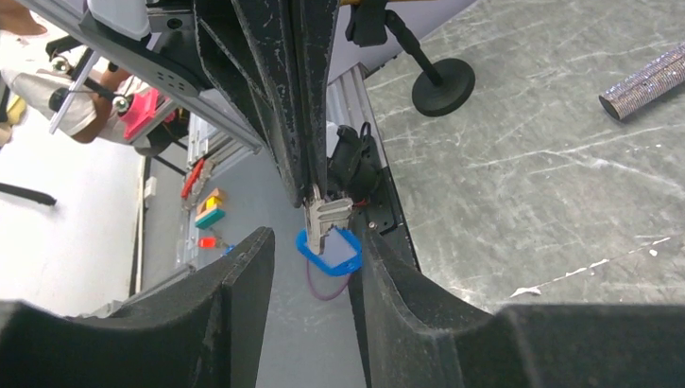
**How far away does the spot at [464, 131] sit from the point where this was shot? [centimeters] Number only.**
64.5

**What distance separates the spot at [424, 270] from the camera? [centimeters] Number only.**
58.9

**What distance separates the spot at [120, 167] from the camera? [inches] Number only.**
115.6

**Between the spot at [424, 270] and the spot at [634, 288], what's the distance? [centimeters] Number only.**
24.3

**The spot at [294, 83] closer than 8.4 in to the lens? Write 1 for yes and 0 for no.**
1

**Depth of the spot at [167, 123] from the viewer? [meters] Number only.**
1.440

